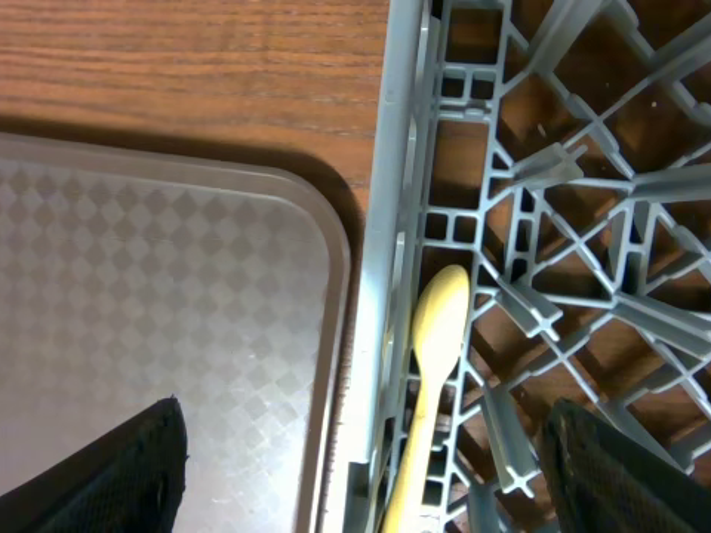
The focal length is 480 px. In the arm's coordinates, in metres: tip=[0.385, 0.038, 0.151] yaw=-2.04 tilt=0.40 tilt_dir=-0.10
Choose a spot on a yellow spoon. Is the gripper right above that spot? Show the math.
Yellow spoon: at (440, 317)
Where the gripper would land: (387, 360)
Offset right in the image: about 0.017 m
Offset up in the image: about 0.003 m
Image right, in the arm's axes = (cos(yaw), sin(yaw)) = (cos(-2.04), sin(-2.04)) = (-0.452, -0.892)
Image up, in the arm's axes = (-sin(yaw), cos(yaw)) = (0.892, -0.452)
Move = offset right * image right + offset up * image up = 0.017 * (-0.452, -0.892) + 0.003 * (0.892, -0.452) = (-0.005, -0.017) m
Target = tip + move = (0.385, 0.038) + (-0.005, -0.017) = (0.380, 0.021) m
Distance to move = sqrt((-0.005)^2 + (-0.017)^2) = 0.018 m
Lined up (within 0.02 m)? 0.018 < 0.02, so yes
